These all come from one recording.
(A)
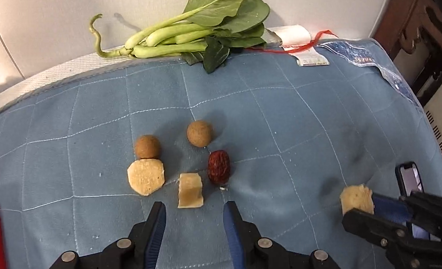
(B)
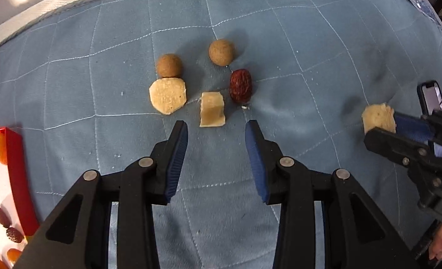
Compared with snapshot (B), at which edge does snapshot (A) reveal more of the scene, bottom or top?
top
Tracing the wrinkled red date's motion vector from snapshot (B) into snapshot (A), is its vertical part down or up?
down
